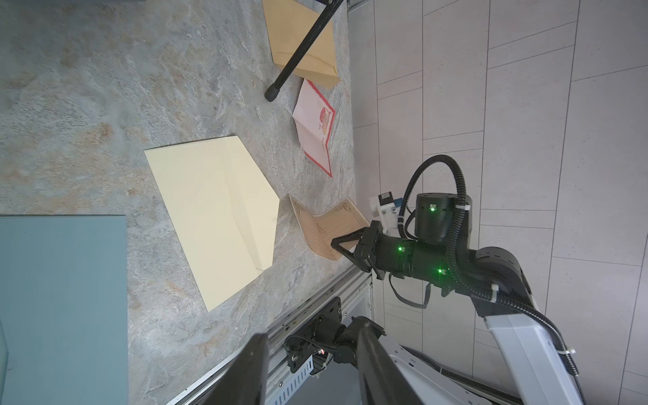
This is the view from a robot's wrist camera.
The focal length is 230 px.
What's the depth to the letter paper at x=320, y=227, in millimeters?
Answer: 516 millimeters
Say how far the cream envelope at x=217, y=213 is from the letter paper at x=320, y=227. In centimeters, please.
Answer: 24.2 centimeters
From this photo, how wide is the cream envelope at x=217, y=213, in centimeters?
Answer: 16.9 centimeters
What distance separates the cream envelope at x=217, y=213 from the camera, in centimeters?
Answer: 33.4 centimeters
